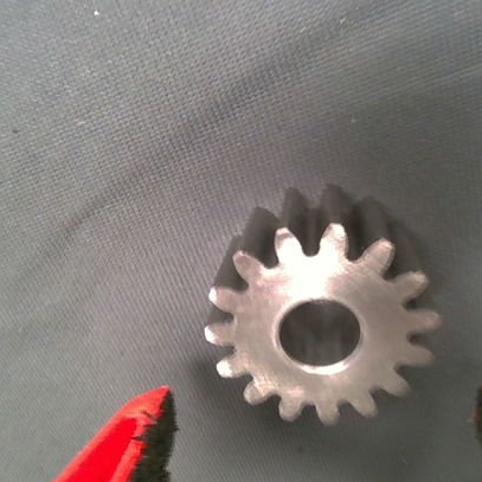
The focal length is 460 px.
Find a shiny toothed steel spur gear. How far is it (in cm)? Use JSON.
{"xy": [319, 284], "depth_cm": 7.8}
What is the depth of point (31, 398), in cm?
12.6
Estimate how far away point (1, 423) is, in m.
0.131
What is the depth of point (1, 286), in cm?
10.9
